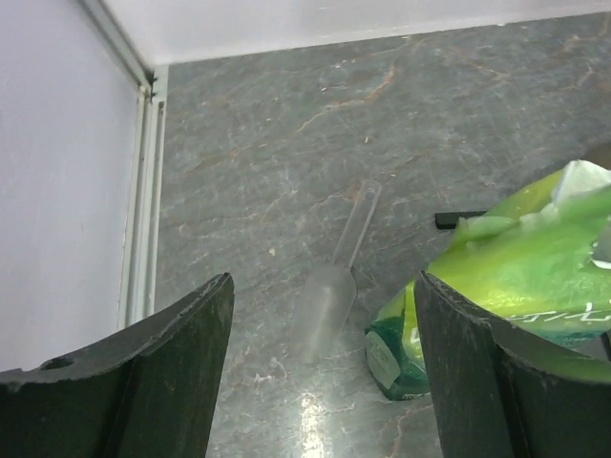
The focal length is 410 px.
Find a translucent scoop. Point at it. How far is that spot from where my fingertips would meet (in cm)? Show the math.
Where the fingertips would meet: pixel (324, 281), depth ≈ 14.9 cm
Translucent scoop: pixel (326, 296), depth ≈ 49.3 cm
Ahead = object depth − fingertip depth = 49.3 − 14.9 = 34.4 cm
Right of the fingertips ≈ -0.1 cm
Down from the fingertips ≈ 6.1 cm
Straight-line distance = √(ahead² + right² + down²) = √(34.4² + (-0.1)² + 6.1²) = 34.9 cm
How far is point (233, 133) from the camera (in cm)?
58.7
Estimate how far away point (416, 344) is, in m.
0.293
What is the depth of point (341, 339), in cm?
47.4
